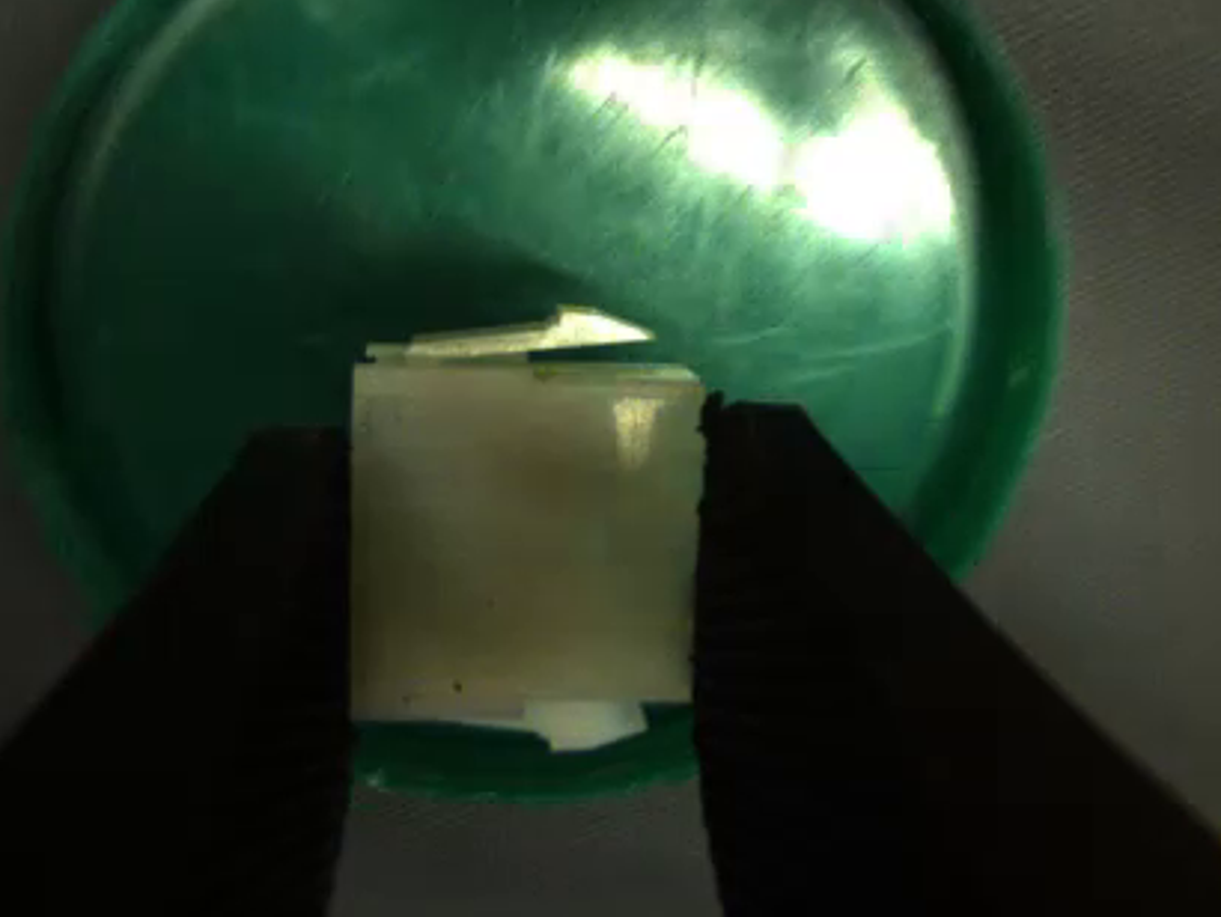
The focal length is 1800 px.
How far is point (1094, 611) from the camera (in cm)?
18.1
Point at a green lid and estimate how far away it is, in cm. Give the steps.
Location: (466, 99)
Edge pixels: (12, 224), (1041, 174)
Apparent size = √((1041 - 12)² + (224 - 174)²) = 1030 px
Physical size ≈ 9.2 cm
Distance = focal length · physical size / apparent size = 1800 · 9.2 / 1030 = 16.1 cm
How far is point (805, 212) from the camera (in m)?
0.166
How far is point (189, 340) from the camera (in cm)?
16.3
